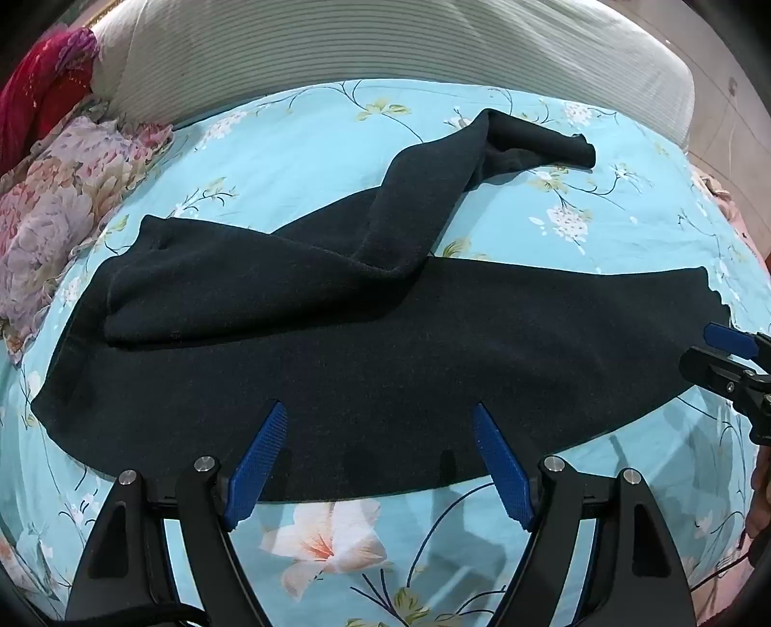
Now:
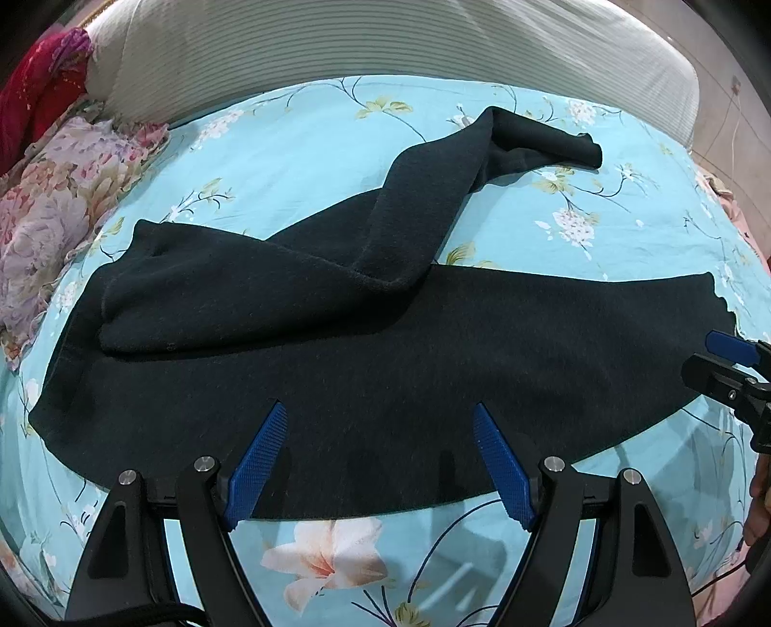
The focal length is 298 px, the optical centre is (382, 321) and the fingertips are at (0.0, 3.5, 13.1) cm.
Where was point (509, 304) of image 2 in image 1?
[502, 293]
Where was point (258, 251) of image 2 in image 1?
[261, 242]
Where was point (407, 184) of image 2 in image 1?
[405, 180]
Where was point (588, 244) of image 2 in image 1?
[581, 239]
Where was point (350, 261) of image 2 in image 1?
[350, 252]
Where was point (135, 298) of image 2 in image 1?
[139, 289]
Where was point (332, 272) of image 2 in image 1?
[332, 261]
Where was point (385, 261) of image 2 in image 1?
[383, 252]
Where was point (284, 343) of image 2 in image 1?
[285, 331]
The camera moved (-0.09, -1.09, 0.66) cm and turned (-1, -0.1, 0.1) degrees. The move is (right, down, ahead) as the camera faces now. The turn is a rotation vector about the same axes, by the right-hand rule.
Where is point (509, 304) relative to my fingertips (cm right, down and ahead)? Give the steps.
Same point in image 1: (502, 293)
Lens distortion: small
With the camera's turn undone = (502, 293) rotated by (1, 0.1, -0.1) degrees = (503, 288)
Shift in y = 288 - 304 = -16 px
Pixels from centre = 288 - 321 = -33 px
Depth = (focal length * move down - pixels from centre * move ahead) / shift = (298 * (-1.09) - (-33) * 0.66) / (-16) = (-324.82 - (-21.78)) / (-16) = -303.04 / (-16) = 18.9 cm
Right of the camera ≈ 8.6 cm
Down from the camera ≈ -1.2 cm
Offset = (right, down, depth) - fingertips = (8.6, -1.2, 18.9) - (0.0, 3.5, 13.1) = (8.6, -4.7, 5.8) cm
Between the fingers? no
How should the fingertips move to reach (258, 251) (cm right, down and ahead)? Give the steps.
Same point in image 1: (261, 242)
Lens distortion: too large to triangulate
Depth by eye ≈ 17.5 cm
Right of the camera ≈ -8.0 cm
Down from the camera ≈ -4.5 cm
Offset = (right, down, depth) - fingertips = (-8.0, -4.5, 17.5) - (0.0, 3.5, 13.1) = (-8.0, -8.0, 4.4) cm
Between the fingers? no
